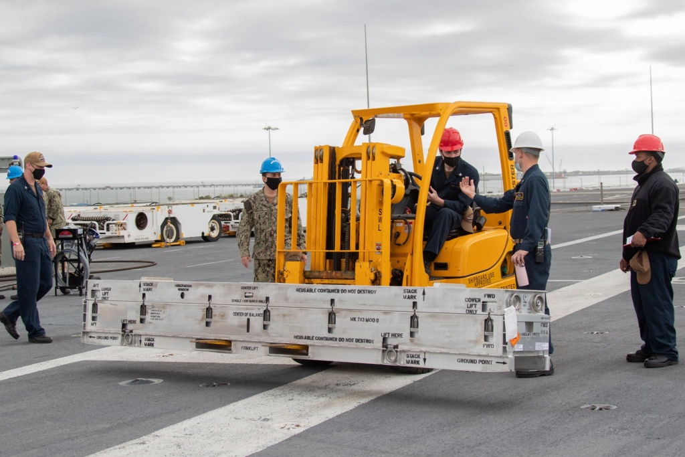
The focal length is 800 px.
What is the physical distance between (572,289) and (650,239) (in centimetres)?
510

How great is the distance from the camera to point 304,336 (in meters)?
6.51

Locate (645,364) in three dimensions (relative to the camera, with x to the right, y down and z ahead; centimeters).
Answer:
(263, 118, 693)

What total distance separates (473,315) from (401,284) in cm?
146

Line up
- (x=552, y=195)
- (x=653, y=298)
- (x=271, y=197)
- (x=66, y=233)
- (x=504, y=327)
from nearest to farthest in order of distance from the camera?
(x=504, y=327), (x=653, y=298), (x=271, y=197), (x=66, y=233), (x=552, y=195)

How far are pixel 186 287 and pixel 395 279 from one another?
6.17 ft

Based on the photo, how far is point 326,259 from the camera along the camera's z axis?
7.39 m

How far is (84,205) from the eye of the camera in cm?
2909

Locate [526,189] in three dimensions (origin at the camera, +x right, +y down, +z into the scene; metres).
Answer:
(1.66, -0.35, 7.23)

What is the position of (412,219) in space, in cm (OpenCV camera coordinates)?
(64, -9, 734)

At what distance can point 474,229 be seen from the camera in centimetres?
818

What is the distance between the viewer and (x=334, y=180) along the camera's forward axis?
7.01m

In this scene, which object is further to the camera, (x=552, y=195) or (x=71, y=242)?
(x=552, y=195)

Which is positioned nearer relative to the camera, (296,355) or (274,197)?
(296,355)

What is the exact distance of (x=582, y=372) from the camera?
6898mm

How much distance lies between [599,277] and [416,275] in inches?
283

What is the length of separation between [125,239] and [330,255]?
57.6ft

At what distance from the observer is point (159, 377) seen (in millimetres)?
7266

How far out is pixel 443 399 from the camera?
20.2 feet

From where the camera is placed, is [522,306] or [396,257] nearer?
[522,306]

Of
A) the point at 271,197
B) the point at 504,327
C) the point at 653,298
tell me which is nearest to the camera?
the point at 504,327

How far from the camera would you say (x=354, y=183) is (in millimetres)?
7164

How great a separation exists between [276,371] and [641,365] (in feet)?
10.7
